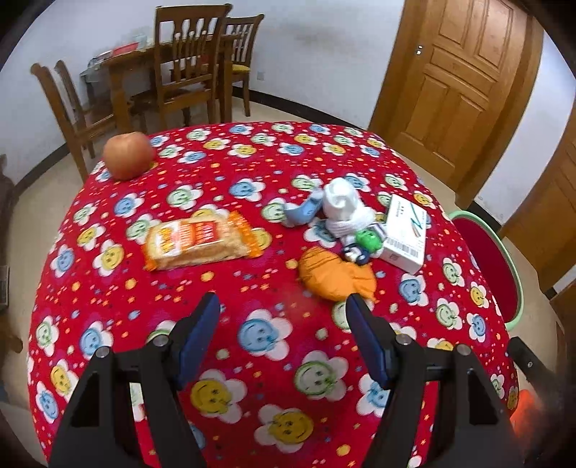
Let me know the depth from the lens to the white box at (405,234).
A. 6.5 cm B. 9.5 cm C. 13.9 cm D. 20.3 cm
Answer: D.
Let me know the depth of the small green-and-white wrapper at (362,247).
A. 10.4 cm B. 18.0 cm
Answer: B.
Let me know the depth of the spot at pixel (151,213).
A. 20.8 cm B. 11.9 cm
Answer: A.
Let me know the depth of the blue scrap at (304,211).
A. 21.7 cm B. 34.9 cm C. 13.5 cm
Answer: A.
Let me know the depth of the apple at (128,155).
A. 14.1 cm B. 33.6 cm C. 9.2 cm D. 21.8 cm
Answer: D.
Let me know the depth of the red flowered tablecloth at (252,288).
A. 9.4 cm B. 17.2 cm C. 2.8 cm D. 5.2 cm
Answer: B.
